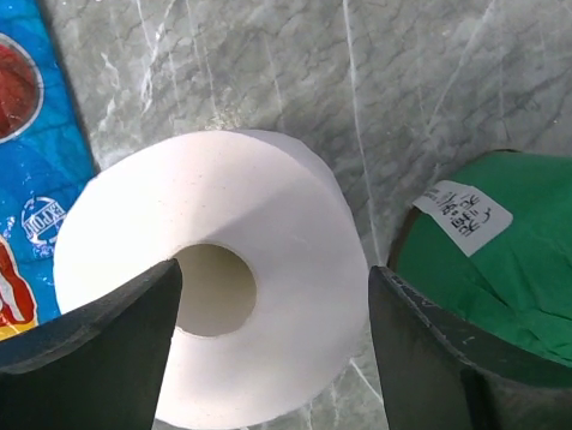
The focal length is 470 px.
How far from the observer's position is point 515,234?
0.487ft

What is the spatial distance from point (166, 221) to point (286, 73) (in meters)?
0.122

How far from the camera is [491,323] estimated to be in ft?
0.495

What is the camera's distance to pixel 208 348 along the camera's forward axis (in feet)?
0.554

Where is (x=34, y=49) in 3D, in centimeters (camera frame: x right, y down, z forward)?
(-12.9, -8.4, 24.0)

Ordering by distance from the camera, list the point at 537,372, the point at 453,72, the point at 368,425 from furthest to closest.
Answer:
the point at 368,425 → the point at 453,72 → the point at 537,372

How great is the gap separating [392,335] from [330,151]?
0.500 feet

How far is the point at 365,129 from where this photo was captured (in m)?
0.249

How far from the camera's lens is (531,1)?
231 millimetres

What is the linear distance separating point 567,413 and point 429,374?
0.039 m

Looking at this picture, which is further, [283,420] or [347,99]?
[283,420]

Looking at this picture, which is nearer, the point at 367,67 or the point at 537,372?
the point at 537,372

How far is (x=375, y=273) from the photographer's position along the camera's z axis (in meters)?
0.138

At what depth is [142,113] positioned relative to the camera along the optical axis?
0.255 metres

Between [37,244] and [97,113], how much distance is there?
76 millimetres

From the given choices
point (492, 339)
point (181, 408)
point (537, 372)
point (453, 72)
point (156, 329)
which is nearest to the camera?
point (537, 372)

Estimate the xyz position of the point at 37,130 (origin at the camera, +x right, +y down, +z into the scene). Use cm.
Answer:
(-12.7, -4.3, 24.0)

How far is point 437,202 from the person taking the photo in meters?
0.198

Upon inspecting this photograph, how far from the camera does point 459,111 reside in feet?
0.799

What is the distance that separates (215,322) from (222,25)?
0.156 metres

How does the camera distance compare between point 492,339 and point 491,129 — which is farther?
point 491,129

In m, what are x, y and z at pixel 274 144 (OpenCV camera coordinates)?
(-0.004, -0.023, 0.156)

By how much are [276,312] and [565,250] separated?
9.6 cm
